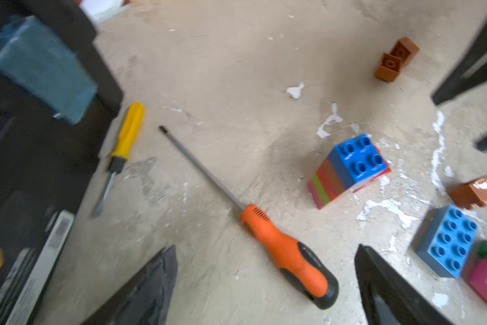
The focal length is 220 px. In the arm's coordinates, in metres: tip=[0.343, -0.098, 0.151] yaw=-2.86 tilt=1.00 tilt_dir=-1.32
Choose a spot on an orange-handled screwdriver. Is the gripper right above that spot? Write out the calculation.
Orange-handled screwdriver: at (290, 262)
Going straight down, the gripper lands at: (262, 266)
Gap right in the image ≈ 0.025 m
Gap up in the image ≈ 0.003 m
Image right, in the arm's axes = (cos(yaw), sin(yaw)) = (cos(-2.86), sin(-2.86)) = (-0.961, -0.278)
Image up, in the arm's axes = (-sin(yaw), cos(yaw)) = (0.278, -0.961)
Move = gap right · image right + gap up · image up = 0.025 · (-0.961, -0.278) + 0.003 · (0.278, -0.961) = (-0.023, -0.010) m
Target = tip + move = (0.343, -0.098) + (-0.023, -0.010) = (0.320, -0.108) m
Length of the move = √((-0.023)² + (-0.010)²) = 0.025 m
Lined up (within 0.02 m)? 0.025 ≥ 0.02, so no
